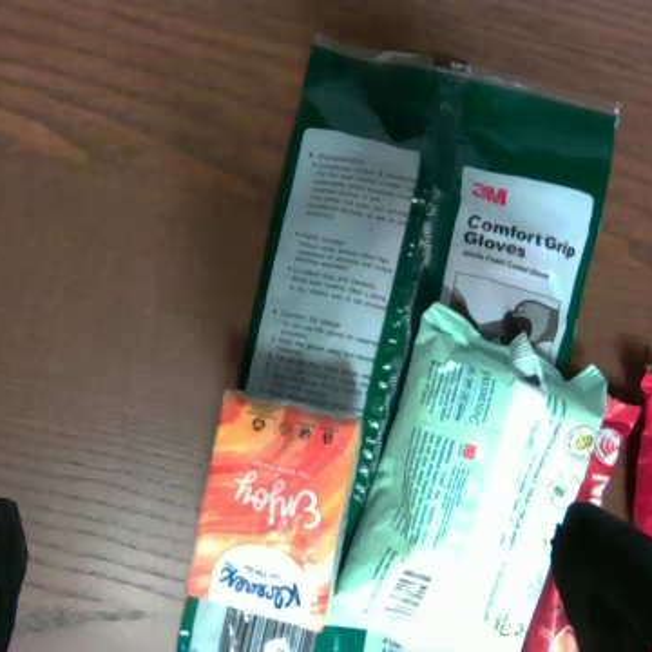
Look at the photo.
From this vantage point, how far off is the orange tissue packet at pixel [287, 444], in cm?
20.3 cm or so.
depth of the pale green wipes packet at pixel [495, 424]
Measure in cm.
I'd estimate 21.1 cm.
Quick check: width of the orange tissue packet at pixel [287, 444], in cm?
That'd be about 4.9 cm.
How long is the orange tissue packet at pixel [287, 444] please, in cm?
It measures roughly 7.3 cm.
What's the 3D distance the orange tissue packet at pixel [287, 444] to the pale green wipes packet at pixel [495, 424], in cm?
approx 7.5 cm
